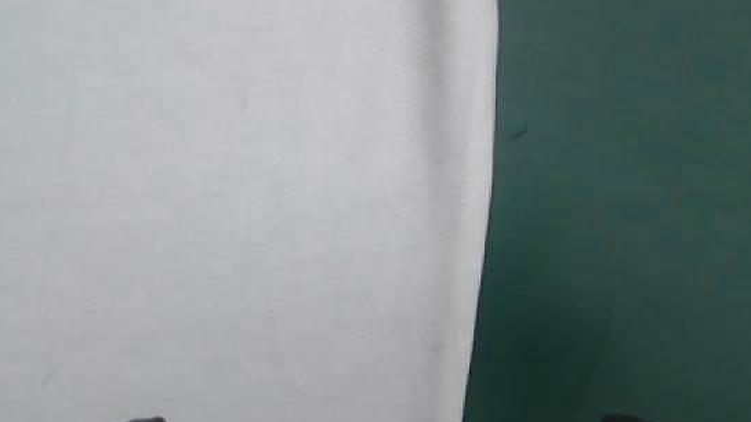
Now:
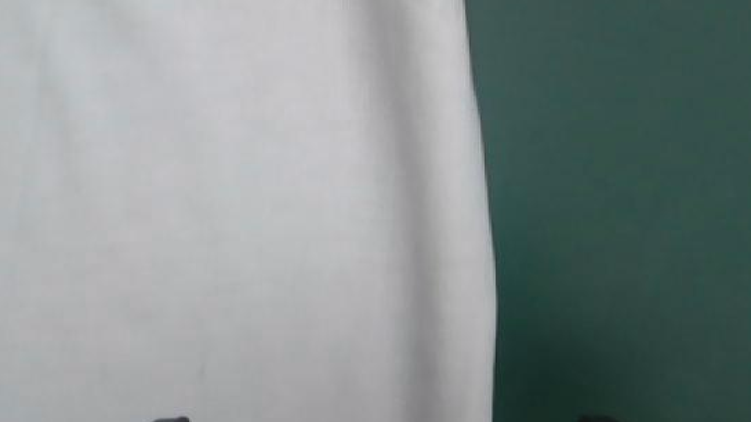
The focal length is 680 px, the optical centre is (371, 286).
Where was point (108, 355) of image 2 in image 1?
[172, 88]
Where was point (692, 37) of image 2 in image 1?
out of view
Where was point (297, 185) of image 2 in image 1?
out of view
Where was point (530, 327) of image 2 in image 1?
[535, 43]
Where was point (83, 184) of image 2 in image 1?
out of view
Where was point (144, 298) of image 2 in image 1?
[201, 37]
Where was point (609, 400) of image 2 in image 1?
[603, 102]
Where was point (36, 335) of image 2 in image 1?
[110, 76]
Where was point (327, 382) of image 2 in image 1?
[361, 101]
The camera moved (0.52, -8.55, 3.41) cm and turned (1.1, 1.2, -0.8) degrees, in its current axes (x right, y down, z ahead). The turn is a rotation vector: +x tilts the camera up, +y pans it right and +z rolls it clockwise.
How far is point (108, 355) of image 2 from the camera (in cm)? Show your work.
Same point in image 1: (172, 88)
Lens distortion: small
Corrected for the turn = (172, 88) rotated by (-1.1, -1.2, 0.8) degrees = (160, 98)
Shift in y = 98 - 355 = -257 px
Pixels from centre = 98 - 286 = -188 px
Depth = (focal length · move down - pixels from centre · move ahead) / shift = (680 · (-8.55) - (-188) · 3.41) / (-257) = (-5814 - (-641.08)) / (-257) = -5172.92 / (-257) = 20.1 cm
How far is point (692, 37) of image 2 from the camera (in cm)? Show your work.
Same point in image 1: out of view, so can't triangulate
Estimated depth ≈ 18.3 cm
